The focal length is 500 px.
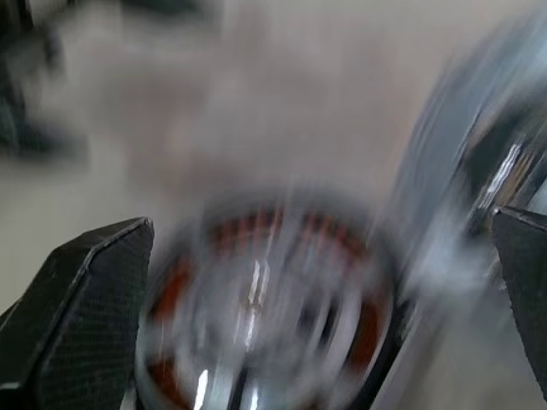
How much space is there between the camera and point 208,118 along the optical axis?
0.852 feet

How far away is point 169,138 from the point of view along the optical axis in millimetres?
258

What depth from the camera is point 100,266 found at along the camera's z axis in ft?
0.24

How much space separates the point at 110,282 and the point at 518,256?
0.07 metres

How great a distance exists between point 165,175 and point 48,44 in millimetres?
76

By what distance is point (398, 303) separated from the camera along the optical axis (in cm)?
13.9

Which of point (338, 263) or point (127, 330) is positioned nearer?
point (127, 330)

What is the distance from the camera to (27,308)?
2.59 inches

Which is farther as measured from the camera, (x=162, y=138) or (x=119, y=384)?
(x=162, y=138)

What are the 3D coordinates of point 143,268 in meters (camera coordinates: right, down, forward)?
(-0.026, 0.013, 0.098)

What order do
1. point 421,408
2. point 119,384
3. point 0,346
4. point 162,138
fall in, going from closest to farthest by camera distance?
point 0,346, point 119,384, point 421,408, point 162,138

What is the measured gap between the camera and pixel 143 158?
0.25 metres

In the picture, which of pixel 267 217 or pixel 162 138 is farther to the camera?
pixel 162 138

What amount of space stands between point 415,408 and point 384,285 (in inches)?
1.43

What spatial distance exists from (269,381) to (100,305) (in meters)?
0.08

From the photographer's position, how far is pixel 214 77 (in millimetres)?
278

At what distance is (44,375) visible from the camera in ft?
0.19

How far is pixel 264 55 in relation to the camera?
0.911ft

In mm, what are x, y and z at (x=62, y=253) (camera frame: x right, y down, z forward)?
(-32, 7, 76)

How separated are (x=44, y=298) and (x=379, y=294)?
3.86 inches

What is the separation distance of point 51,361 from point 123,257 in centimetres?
2.8

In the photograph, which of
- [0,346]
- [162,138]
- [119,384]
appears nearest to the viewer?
[0,346]

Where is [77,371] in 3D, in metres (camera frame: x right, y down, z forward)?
(-0.026, 0.022, 0.066)
